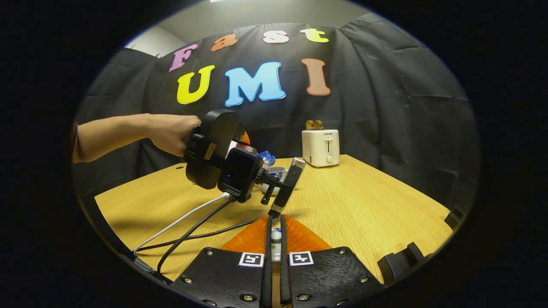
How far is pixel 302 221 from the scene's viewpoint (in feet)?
0.725

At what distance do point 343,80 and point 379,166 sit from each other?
633 mm

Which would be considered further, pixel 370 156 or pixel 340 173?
pixel 370 156

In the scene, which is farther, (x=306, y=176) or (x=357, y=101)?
(x=357, y=101)

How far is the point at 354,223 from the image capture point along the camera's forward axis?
0.610ft

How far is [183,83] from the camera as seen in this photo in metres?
0.647

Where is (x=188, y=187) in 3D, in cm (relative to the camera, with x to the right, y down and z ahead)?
(-30.8, 12.1, 41.0)

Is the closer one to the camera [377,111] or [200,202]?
[200,202]

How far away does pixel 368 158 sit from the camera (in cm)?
65.1

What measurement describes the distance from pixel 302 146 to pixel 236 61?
0.747 m

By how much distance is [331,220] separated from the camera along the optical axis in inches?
8.32

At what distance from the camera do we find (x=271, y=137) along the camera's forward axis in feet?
2.406

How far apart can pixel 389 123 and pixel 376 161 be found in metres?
0.251

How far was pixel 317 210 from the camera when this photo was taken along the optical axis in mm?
252

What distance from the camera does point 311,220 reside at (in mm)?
223

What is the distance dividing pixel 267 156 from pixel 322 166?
283 mm

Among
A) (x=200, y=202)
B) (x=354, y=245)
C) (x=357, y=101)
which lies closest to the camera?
(x=354, y=245)

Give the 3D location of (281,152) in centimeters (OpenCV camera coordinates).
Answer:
(3.8, -2.8, 75.2)

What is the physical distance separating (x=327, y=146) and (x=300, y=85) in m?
0.452

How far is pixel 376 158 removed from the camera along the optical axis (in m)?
0.610

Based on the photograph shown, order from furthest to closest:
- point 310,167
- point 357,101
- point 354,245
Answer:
point 357,101
point 310,167
point 354,245

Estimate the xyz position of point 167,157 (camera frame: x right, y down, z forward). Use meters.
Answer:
(-0.739, -0.002, 0.729)

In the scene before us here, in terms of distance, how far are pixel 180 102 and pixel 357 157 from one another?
3.870 feet
